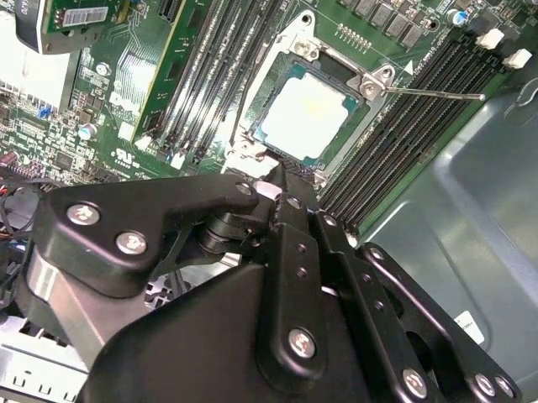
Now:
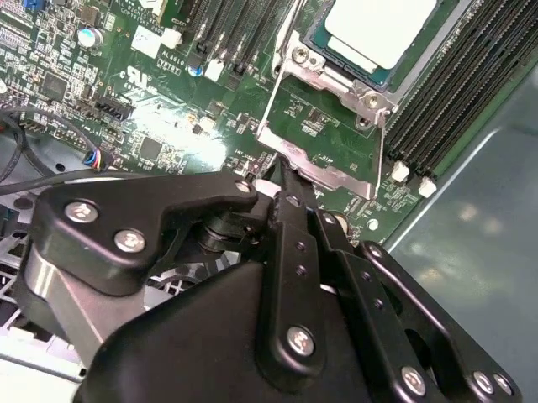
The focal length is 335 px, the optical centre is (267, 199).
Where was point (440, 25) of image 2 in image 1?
[357, 124]
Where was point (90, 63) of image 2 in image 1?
[88, 146]
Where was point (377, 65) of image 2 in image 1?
[306, 156]
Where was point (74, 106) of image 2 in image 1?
[79, 173]
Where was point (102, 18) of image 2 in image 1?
[96, 116]
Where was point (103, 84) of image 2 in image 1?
[99, 160]
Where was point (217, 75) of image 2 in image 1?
[180, 165]
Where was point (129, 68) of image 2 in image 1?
[118, 149]
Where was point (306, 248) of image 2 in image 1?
on the gripper
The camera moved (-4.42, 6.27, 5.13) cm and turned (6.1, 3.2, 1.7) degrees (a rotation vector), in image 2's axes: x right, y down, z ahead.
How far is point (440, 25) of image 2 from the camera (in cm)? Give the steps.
In image 1: (357, 124)
Lens distortion: small
Corrected for the turn = (357, 124) rotated by (-6.1, -3.2, -1.7) degrees = (334, 159)
Shift in y = 159 − 25 = 134 px
Pixels from centre = 159 − 199 = -40 px
Depth = (focal length × move down − pixels from centre × move ahead) / shift = (335 × 6.27 − (-40) × 5.13) / 134 = (2100.45 − (-205.2)) / 134 = 2305.65 / 134 = 17.2 cm
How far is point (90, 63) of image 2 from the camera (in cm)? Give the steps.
In image 1: (88, 146)
Lens distortion: small
Corrected for the turn = (88, 146) rotated by (-6.1, -3.2, -1.7) degrees = (64, 187)
Shift in y = 187 − 63 = 124 px
Pixels from centre = 187 − 199 = -12 px
Depth = (focal length × move down − pixels from centre × move ahead) / shift = (335 × 6.27 − (-12) × 5.13) / 124 = (2100.45 − (-61.56)) / 124 = 2162.01 / 124 = 17.4 cm
